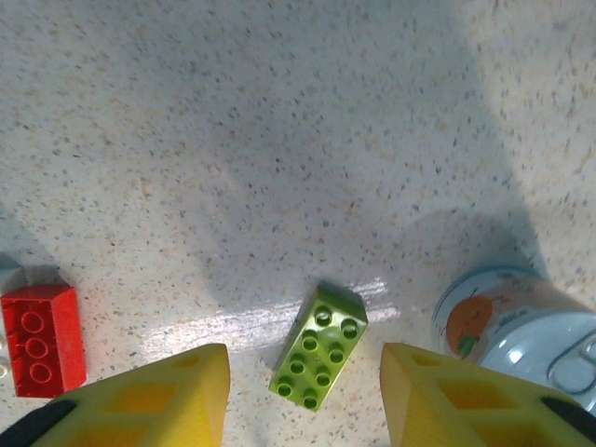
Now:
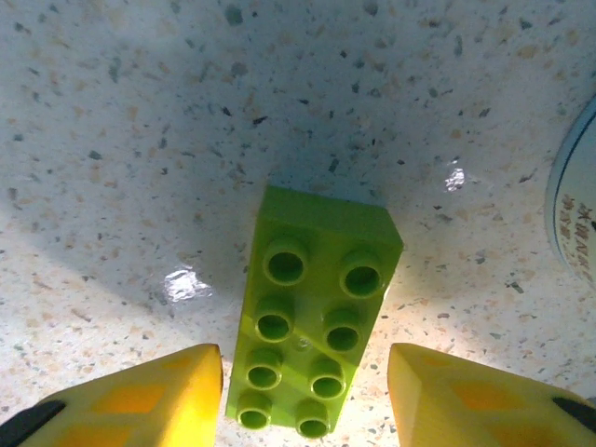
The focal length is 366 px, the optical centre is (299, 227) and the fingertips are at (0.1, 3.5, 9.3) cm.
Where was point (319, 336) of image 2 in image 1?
[325, 355]
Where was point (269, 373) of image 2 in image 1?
[300, 367]
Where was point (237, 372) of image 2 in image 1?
[286, 363]
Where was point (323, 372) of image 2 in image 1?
[323, 372]
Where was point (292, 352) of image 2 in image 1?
[311, 361]
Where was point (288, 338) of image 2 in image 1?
[312, 353]
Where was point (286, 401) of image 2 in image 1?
[298, 386]
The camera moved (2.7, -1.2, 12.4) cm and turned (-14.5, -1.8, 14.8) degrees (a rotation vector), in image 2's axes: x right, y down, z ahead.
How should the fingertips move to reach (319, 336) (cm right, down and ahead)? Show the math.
Same point in image 1: (325, 355)
Lens distortion: small
With the camera's turn undone = (325, 355) rotated by (14.5, 1.8, -14.8) degrees = (354, 247)
Disparity in y = 247 - 336 = -89 px
Pixels from centre = 247 - 227 = 20 px
Depth = (focal length · move down - pixels from centre · move ahead) / disparity = (366 · (-1.2) - 20 · 12.4) / (-89) = (-439.2 - 248) / (-89) = -687.2 / (-89) = 7.7 cm
Right of the camera = (x - centre x) · depth / focal length = (319 - 299) · 7.7 / 366 = 0.4 cm
Down from the camera = (y - centre y) · depth / focal length = (336 - 227) · 7.7 / 366 = 2.3 cm
Offset = (right, down, depth) - fingertips = (0.4, 2.3, 7.7) - (0.1, 3.5, 9.3) = (0.3, -1.2, -1.6) cm
Would closing now pinch that exact spot? maybe
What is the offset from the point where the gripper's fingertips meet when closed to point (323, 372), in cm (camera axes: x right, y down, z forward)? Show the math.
Same point in image 1: (323, 372)
Lens distortion: small
With the camera's turn undone = (323, 372) rotated by (14.5, 1.8, -14.8) degrees = (355, 262)
Disparity in y = 262 - 372 = -110 px
Pixels from centre = 262 - 227 = 35 px
Depth = (focal length · move down - pixels from centre · move ahead) / disparity = (366 · (-1.2) - 35 · 12.4) / (-110) = (-439.2 - 434) / (-110) = -873.2 / (-110) = 7.9 cm
Right of the camera = (x - centre x) · depth / focal length = (323 - 299) · 7.9 / 366 = 0.5 cm
Down from the camera = (y - centre y) · depth / focal length = (372 - 227) · 7.9 / 366 = 3.1 cm
Offset = (right, down, depth) - fingertips = (0.5, 3.1, 7.9) - (0.1, 3.5, 9.3) = (0.4, -0.4, -1.4) cm
Would closing now pinch that exact spot? yes
